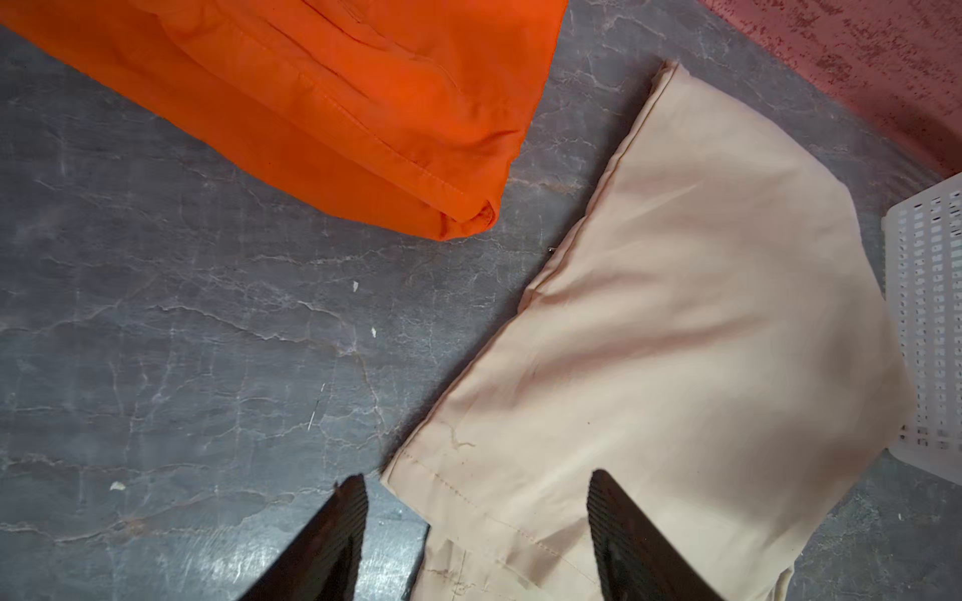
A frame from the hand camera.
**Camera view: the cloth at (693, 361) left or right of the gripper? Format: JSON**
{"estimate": "right"}

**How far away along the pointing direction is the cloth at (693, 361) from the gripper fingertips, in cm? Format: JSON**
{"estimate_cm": 14.9}

